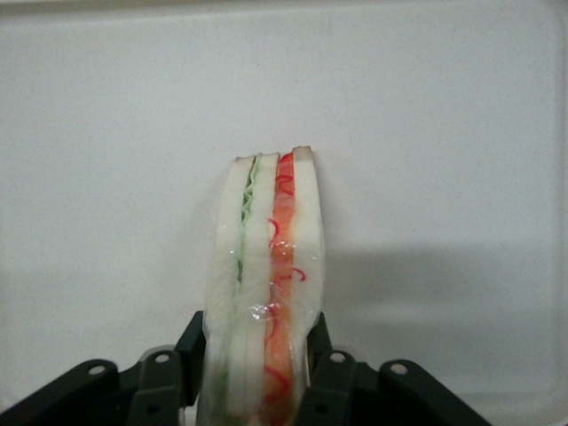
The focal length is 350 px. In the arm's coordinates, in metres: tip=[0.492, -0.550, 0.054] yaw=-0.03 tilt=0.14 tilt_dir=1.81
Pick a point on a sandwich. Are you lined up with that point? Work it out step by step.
Sandwich: at (265, 293)
Where the gripper would land: (260, 327)
Offset right in the picture ≈ 0.004 m
Offset up in the picture ≈ 0.023 m
Picture right, in the arm's axes = (cos(yaw), sin(yaw)) = (cos(-0.03), sin(-0.03)) = (1.000, -0.030)
Picture up, in the arm's axes = (-sin(yaw), cos(yaw)) = (0.030, 1.000)
Move = offset right × picture right + offset up × picture up = 0.004 × (1.000, -0.030) + 0.023 × (0.030, 1.000) = (0.005, 0.023) m
Goal = tip + move = (0.492, -0.550) + (0.005, 0.023) = (0.497, -0.527) m
Distance to move = √(0.005² + 0.023²) = 0.024 m
Lined up (within 0.02 m)? 0.024 ≥ 0.02, so no
